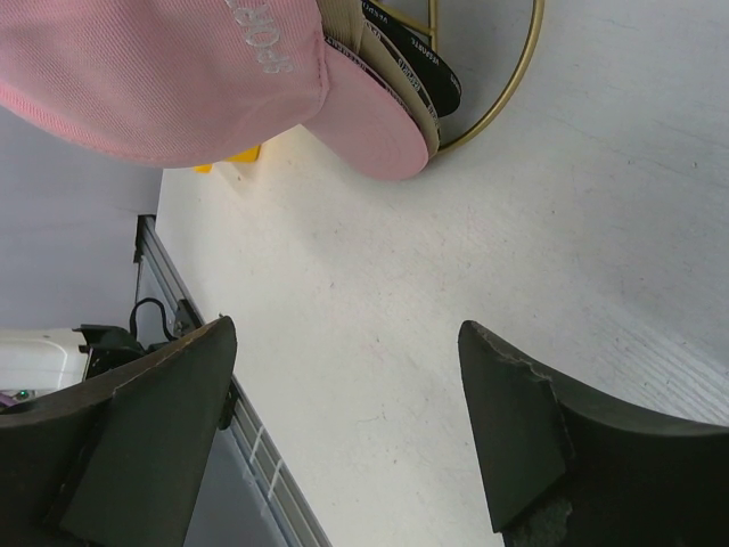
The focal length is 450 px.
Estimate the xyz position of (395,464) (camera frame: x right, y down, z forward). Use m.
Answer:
(0.023, 0.135, 0.327)

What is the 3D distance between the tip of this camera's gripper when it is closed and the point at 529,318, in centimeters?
13.1

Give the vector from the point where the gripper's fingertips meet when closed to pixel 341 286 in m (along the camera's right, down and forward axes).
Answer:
(-0.013, -0.012, 0.214)

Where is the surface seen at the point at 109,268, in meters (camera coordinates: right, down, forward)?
(-0.462, -0.022, 0.802)

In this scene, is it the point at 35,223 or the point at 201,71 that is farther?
the point at 35,223

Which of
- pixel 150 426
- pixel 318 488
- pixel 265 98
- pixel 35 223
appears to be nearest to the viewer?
pixel 150 426

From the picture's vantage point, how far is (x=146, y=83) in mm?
136

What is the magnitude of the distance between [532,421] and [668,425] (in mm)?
24

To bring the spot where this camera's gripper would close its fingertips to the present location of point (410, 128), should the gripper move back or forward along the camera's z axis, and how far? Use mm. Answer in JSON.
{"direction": "forward", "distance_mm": 66}

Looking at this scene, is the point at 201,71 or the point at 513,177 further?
the point at 513,177

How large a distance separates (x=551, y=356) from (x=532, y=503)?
0.161 meters

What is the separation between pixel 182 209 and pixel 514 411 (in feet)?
2.063

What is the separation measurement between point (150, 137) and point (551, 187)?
0.184 meters

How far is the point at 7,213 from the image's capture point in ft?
2.155

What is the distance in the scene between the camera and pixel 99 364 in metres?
0.499

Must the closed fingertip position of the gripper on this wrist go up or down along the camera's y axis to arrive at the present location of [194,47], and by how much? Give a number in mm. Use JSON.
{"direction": "up", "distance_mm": 86}

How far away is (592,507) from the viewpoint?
0.209 ft

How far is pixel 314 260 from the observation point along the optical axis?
0.390 m

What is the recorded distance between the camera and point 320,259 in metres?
0.384

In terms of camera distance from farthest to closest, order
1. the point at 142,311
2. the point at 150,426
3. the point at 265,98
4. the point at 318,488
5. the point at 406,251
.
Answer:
the point at 142,311
the point at 318,488
the point at 406,251
the point at 265,98
the point at 150,426

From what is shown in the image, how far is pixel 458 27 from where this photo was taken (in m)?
0.263

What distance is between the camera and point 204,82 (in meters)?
0.144

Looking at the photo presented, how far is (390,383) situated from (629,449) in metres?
0.278

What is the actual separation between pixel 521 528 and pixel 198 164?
16.7 cm

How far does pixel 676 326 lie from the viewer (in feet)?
0.617

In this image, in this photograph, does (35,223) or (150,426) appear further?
(35,223)

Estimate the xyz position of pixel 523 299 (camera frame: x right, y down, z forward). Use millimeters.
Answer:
(86, 10, 242)
